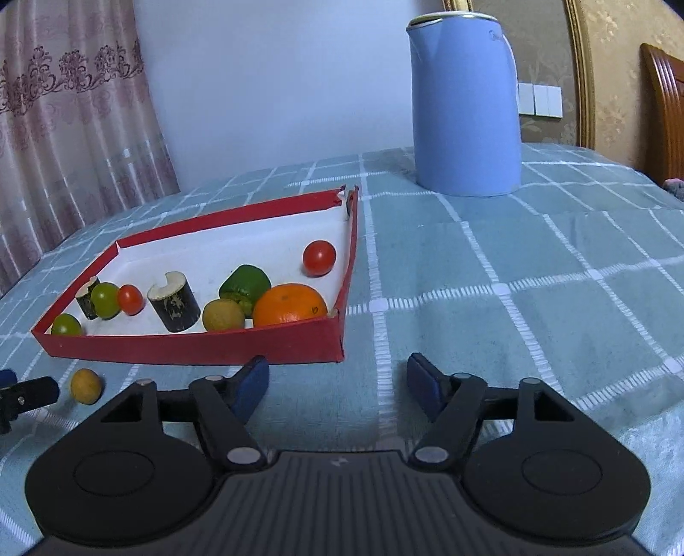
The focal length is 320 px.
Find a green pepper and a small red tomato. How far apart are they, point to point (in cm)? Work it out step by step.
Green pepper: at (245, 283), depth ≈ 21.4 cm
Small red tomato: at (318, 258), depth ≈ 24.2 cm
Difference across the image ≈ 5.3 cm
Depth difference = 24.2 - 21.4 = 2.8 cm
Straight-line distance = √(difference across the image² + depth difference²) = √(5.3² + 2.8²) = 6.0 cm
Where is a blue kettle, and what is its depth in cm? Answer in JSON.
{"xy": [464, 107], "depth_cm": 30.0}
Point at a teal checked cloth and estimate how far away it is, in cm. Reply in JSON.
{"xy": [513, 278], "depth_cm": 21.0}
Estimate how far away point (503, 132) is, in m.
0.309
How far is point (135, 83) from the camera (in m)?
1.005
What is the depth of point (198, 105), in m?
1.051
